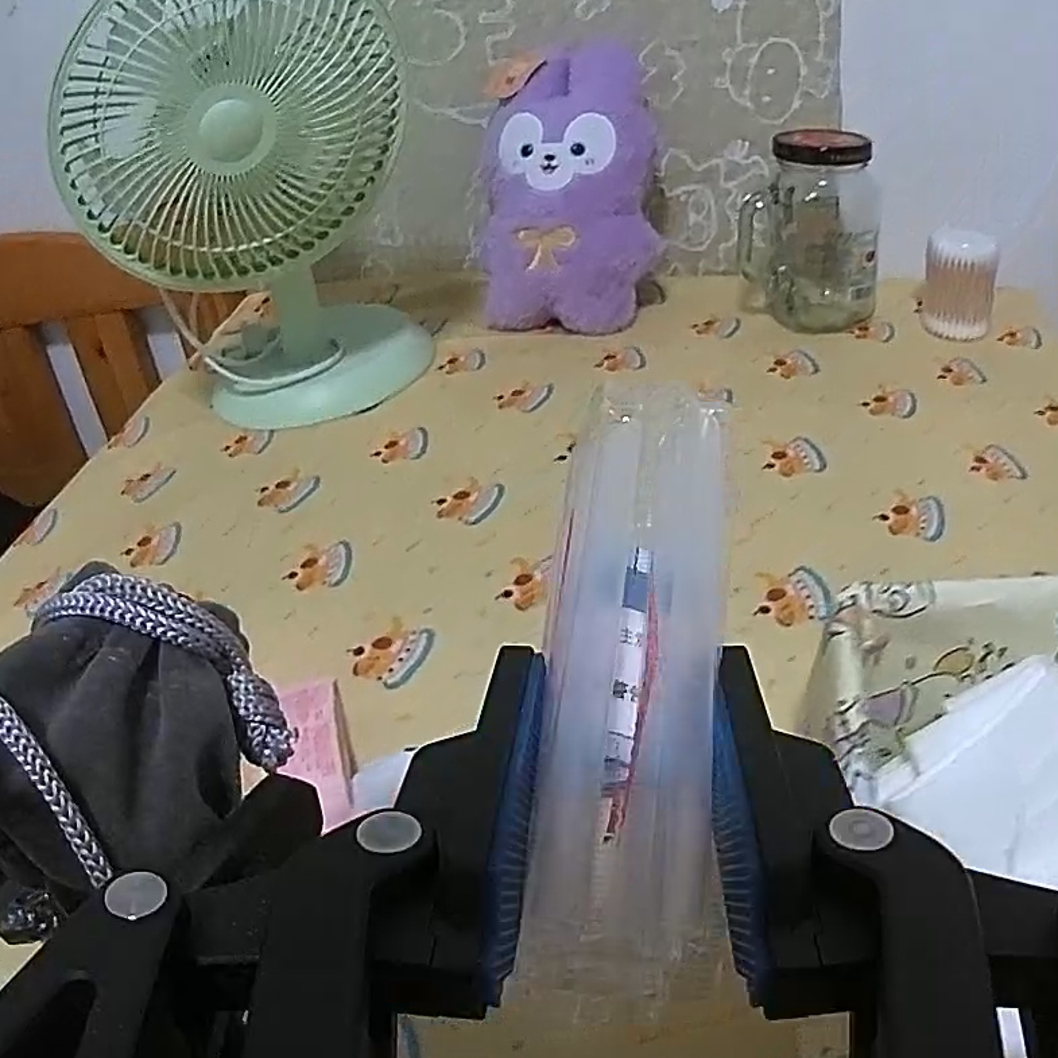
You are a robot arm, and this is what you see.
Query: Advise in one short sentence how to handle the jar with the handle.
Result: Grip the glass jar firmly but gently and keep it upright so it doesn't slip or break.
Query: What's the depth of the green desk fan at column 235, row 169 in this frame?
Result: The z-distance from the camera to the green desk fan at column 235, row 169 is 404 mm.
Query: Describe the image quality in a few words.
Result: Indoor lighting, slightly soft and grainy
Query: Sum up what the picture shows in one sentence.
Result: A black gripper holds a clear plastic package over a table with a patterned yellow cloth, where a green fan, a purple plush toy, a glass jar, a tub of cotton swabs and a dark drawstring pouch sit.
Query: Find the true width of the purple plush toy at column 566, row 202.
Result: For the purple plush toy at column 566, row 202, the width is 124 mm.
